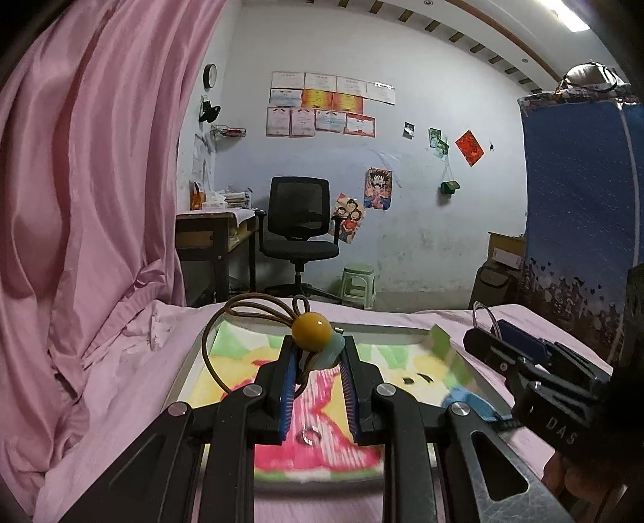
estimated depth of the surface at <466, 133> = 198 centimetres
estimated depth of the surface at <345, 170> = 197 centimetres
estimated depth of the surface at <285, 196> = 178 centimetres
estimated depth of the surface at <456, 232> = 225 centimetres
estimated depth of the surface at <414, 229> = 218 centimetres
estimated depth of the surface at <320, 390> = 26 centimetres
